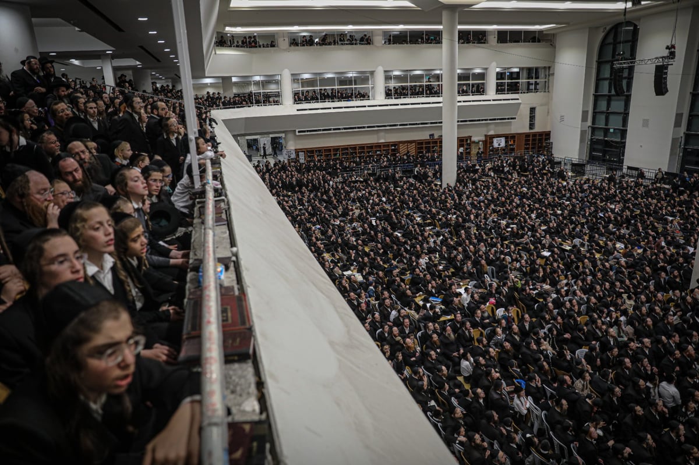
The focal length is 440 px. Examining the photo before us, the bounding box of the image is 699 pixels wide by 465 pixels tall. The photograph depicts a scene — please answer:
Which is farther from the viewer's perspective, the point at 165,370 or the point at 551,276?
the point at 551,276

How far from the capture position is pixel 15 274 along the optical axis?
6.06ft

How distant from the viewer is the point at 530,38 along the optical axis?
2872 centimetres

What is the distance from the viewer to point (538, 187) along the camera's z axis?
60.6ft

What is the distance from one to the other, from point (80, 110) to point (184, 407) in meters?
5.47

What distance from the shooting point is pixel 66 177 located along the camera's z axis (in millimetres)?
3104

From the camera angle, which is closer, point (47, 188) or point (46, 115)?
point (47, 188)

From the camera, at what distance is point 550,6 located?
21.4 meters

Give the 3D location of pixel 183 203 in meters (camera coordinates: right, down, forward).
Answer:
(-1.77, -0.30, 4.71)

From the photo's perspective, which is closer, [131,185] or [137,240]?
[137,240]

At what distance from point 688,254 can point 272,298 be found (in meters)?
12.7

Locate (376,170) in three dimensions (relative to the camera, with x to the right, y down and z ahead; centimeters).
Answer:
(148, -341, 2417)

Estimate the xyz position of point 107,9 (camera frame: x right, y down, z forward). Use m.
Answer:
(-4.60, -4.25, 8.40)

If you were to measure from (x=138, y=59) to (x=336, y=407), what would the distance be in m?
20.1

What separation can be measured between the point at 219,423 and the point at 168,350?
937mm

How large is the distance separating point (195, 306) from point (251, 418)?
2.34 ft

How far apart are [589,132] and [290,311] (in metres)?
28.5

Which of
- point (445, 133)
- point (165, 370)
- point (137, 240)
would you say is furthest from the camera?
point (445, 133)

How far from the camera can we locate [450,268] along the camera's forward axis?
38.0 ft

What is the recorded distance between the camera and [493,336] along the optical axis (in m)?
7.94

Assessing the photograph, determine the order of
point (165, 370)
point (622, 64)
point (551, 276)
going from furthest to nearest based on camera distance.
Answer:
point (622, 64), point (551, 276), point (165, 370)

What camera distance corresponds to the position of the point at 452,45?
18.7 m

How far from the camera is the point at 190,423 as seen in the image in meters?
1.14
